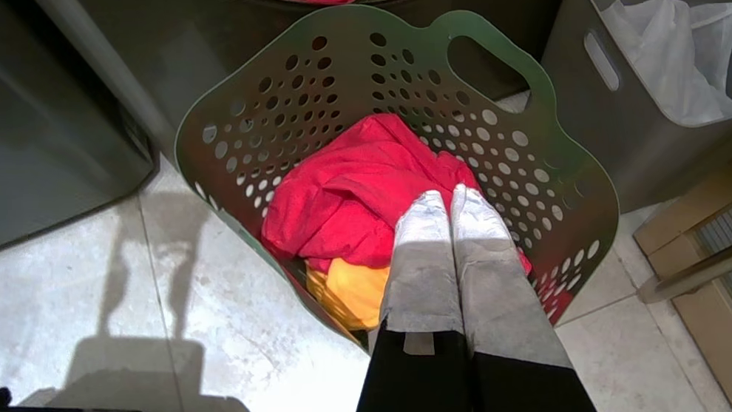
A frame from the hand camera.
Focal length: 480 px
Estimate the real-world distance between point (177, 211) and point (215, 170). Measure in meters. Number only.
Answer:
0.281
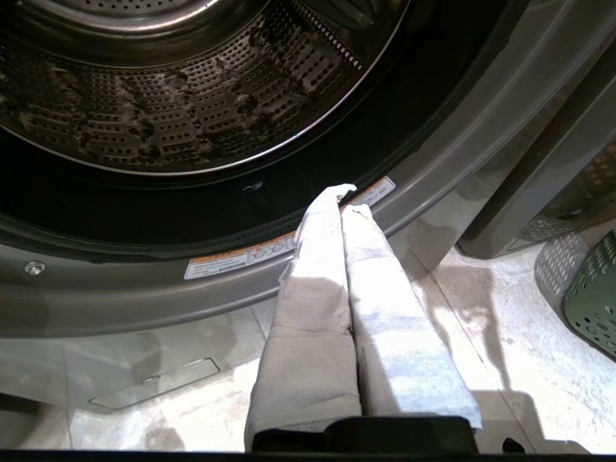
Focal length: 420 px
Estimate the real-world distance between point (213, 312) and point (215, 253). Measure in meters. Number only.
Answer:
0.067
